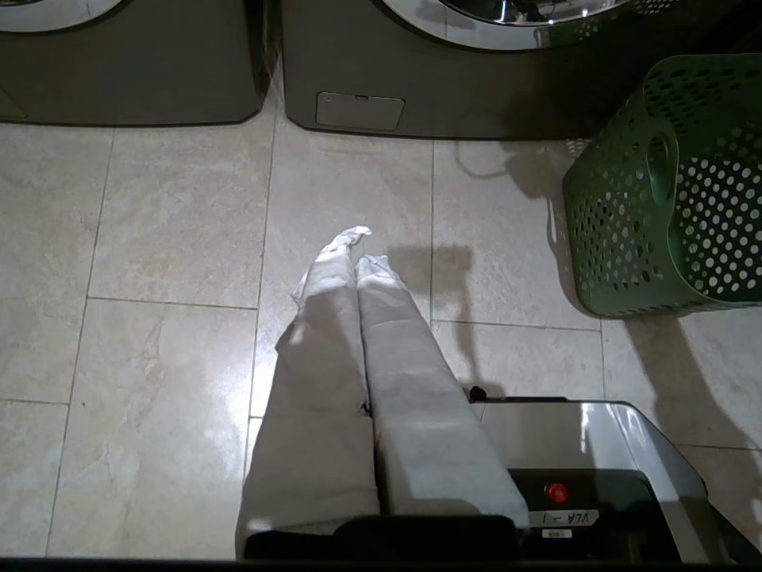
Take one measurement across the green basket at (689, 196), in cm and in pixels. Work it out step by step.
Actual size ≈ 39.6 cm
Opposite edges: (686, 55), (692, 308)
Size in pixels = √((692 − 686)² + (308 − 55)²) = 253 px
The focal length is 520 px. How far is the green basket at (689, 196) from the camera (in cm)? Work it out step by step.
Depth = focal length × actual size / size in pixels = 520 × 39.6 / 253 = 81.4 cm
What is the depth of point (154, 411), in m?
0.985
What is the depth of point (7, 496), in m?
0.954
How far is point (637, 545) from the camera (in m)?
0.683
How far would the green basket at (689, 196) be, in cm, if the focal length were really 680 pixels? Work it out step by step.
Depth = focal length × actual size / size in pixels = 680 × 39.6 / 253 = 106.4 cm
